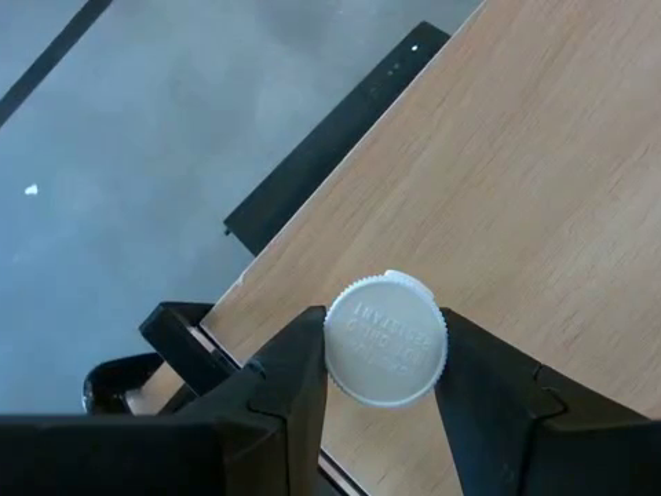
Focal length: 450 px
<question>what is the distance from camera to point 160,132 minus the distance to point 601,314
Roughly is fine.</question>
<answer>It's 116 centimeters deeper.</answer>
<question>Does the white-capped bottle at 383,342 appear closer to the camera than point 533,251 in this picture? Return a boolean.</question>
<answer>True</answer>
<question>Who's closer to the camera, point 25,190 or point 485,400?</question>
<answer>Pretty sure it's point 485,400.</answer>
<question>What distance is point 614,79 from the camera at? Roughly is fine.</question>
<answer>It's 15 centimeters away.</answer>
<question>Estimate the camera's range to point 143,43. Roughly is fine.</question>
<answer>Maybe 136 centimeters.</answer>
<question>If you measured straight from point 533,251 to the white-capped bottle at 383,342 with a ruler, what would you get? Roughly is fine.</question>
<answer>About 8 centimeters.</answer>
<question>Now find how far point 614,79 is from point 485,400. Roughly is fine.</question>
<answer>It comes to 13 centimeters.</answer>
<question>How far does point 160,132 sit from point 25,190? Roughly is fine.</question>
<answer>Close to 46 centimeters.</answer>
